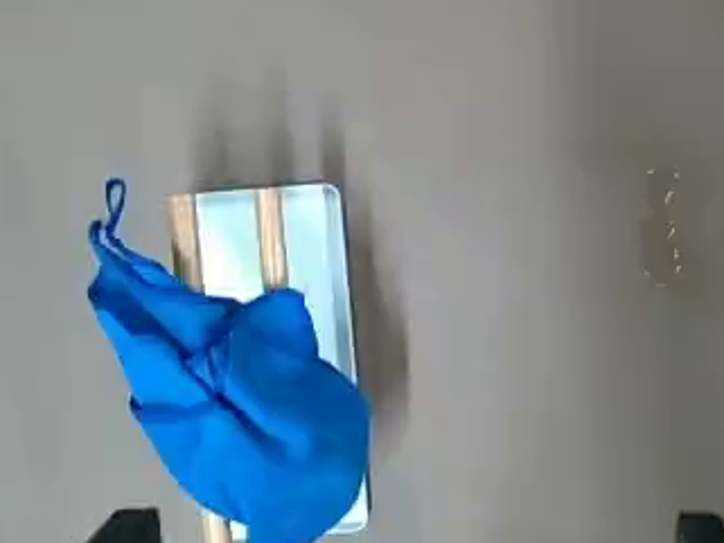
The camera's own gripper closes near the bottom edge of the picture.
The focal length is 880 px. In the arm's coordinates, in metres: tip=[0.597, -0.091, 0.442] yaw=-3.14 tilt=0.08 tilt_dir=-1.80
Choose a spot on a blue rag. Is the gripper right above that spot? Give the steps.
Blue rag: pixel (253, 422)
Where the gripper would land: (458, 285)
Gap right in the picture ≈ -0.103 m
Gap up in the picture ≈ -0.057 m
Picture right, in the arm's axes = (cos(yaw), sin(yaw)) = (cos(-3.14), sin(-3.14)) = (-1.000, -0.002)
Picture up, in the arm's axes = (-sin(yaw), cos(yaw)) = (0.002, -1.000)
Move = gap right · picture right + gap up · picture up = -0.103 · (-1.000, -0.002) + (-0.057) · (0.002, -1.000) = (0.103, 0.057) m
Goal = tip + move = (0.597, -0.091) + (0.103, 0.057) = (0.700, -0.034) m
Distance to move = √(0.103² + 0.057²) = 0.118 m
Lined up (within 0.02 m)? 0.118 ≥ 0.02, so no
